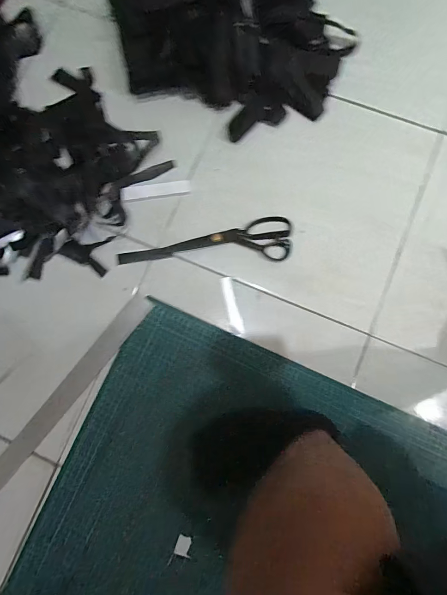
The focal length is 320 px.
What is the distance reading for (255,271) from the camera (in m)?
0.564

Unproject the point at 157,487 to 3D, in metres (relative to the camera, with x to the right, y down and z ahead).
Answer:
(-0.108, 0.311, 0.527)

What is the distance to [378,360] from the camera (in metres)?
0.545

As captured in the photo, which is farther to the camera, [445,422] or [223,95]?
[223,95]

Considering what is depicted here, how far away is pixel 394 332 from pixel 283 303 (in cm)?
19.7

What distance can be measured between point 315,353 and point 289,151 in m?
0.367

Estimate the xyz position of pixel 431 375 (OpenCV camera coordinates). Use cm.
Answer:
(35.0, 13.2, 54.3)

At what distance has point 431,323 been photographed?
55.2 centimetres

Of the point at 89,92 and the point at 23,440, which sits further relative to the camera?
the point at 89,92

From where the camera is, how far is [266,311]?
1.791ft

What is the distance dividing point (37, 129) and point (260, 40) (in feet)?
1.433

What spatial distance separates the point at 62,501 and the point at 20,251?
43.7 centimetres

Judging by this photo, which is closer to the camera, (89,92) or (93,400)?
(93,400)

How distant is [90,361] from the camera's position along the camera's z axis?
0.562 m

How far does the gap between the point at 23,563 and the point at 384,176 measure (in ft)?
2.912

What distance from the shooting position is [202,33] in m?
0.550

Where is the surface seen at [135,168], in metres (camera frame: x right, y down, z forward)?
(-0.160, -0.234, 0.584)

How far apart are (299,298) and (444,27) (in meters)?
0.578

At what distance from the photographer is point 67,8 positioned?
62.9cm

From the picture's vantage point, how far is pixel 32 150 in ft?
1.937

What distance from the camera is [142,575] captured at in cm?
50.1
